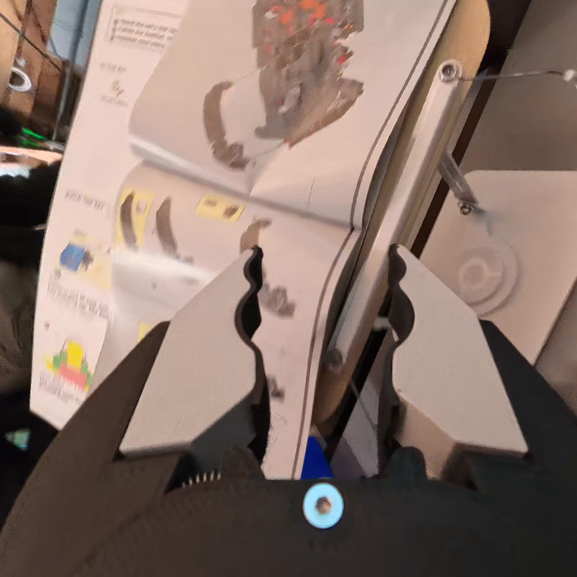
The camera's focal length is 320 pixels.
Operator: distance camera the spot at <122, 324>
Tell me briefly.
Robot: The spot at <122, 324> sits 0.285 m from the camera.
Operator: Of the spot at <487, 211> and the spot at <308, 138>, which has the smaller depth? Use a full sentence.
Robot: For the spot at <487, 211> versus the spot at <308, 138>, closer to the camera is the spot at <308, 138>.
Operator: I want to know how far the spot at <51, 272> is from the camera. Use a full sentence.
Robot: As far as I can tell, the spot at <51, 272> is 0.329 m from the camera.
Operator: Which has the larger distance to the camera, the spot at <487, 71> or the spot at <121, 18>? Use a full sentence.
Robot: Between the spot at <487, 71> and the spot at <121, 18>, the more distant from the lens is the spot at <487, 71>.
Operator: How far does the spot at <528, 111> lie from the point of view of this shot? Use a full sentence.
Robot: The camera sees the spot at <528, 111> at a depth of 0.307 m.
